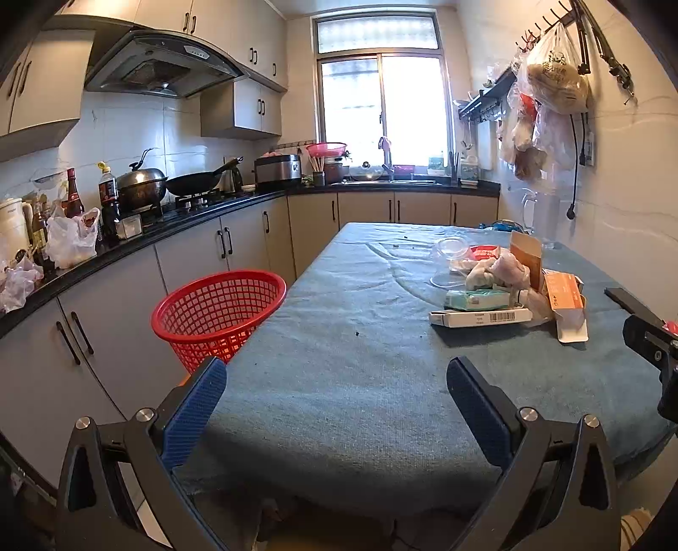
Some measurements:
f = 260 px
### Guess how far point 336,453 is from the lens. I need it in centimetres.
13.9

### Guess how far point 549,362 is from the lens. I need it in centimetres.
18.5

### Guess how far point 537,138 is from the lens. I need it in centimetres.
61.7

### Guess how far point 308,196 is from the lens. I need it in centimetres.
166.3

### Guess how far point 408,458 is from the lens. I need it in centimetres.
13.0

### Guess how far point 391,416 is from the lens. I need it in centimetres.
16.4

